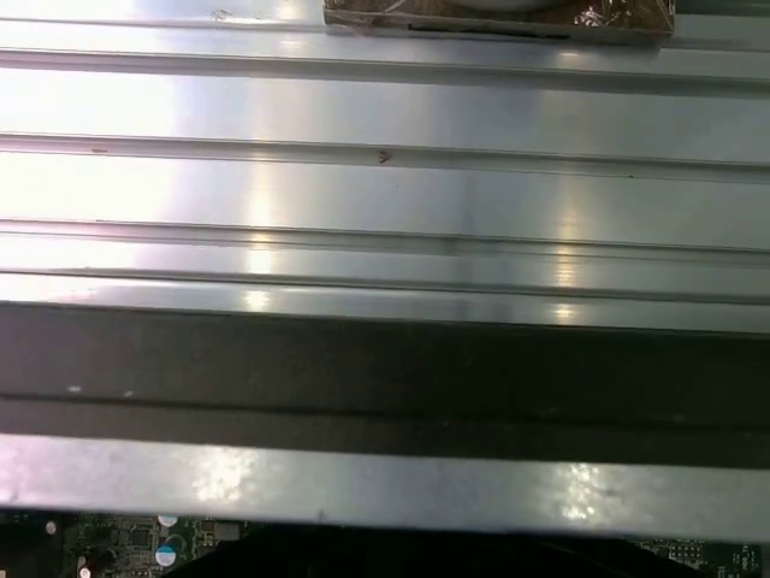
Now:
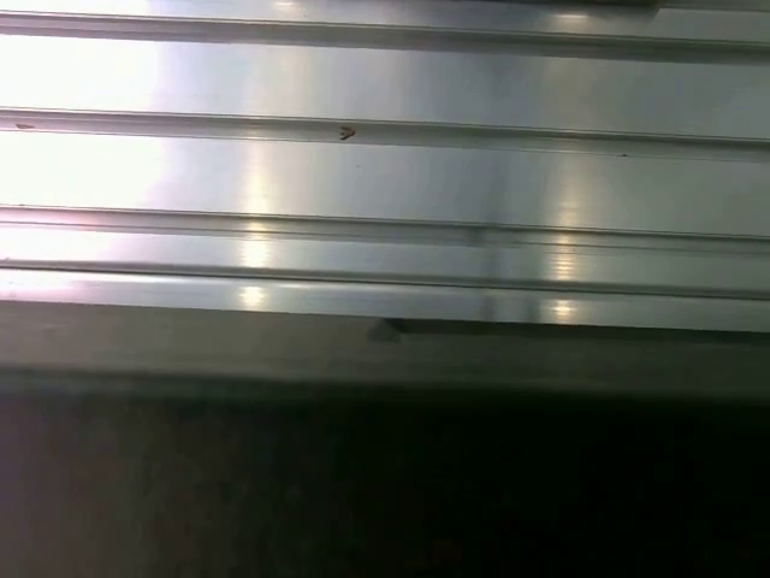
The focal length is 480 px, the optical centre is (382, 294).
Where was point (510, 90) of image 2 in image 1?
[518, 123]
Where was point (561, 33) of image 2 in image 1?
[568, 69]
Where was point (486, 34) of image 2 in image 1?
[495, 68]
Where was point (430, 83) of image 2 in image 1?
[440, 115]
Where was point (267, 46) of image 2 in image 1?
[281, 76]
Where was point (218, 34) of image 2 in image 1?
[233, 63]
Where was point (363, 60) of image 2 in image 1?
[375, 92]
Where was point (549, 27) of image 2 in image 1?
[556, 62]
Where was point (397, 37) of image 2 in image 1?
[409, 70]
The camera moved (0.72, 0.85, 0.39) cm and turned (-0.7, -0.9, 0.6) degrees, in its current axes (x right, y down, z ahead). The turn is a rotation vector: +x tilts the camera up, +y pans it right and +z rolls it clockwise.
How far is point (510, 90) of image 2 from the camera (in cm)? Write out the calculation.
In image 1: (518, 123)
Lens distortion: small
Without the rotation = (518, 123) rotated by (0.7, 0.9, -0.6) degrees = (525, 114)
Shift in y = 114 − 90 = 24 px
Pixels from centre = 114 − 294 = -180 px
Depth = (focal length × move down − pixels from centre × move ahead) ÷ shift = (480 × 0.85 − (-180) × 0.39) ÷ 24 = (408 − (-70.2)) ÷ 24 = 478.2 ÷ 24 = 19.9 cm
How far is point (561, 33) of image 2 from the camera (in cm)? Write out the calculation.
In image 1: (568, 69)
Lens distortion: small
Without the rotation = (568, 69) rotated by (0.7, 0.9, -0.6) degrees = (575, 58)
Shift in y = 58 − 33 = 25 px
Pixels from centre = 58 − 294 = -236 px
Depth = (focal length × move down − pixels from centre × move ahead) ÷ shift = (480 × 0.85 − (-236) × 0.39) ÷ 25 = (408 − (-92.04)) ÷ 25 = 500.04 ÷ 25 = 20.0 cm
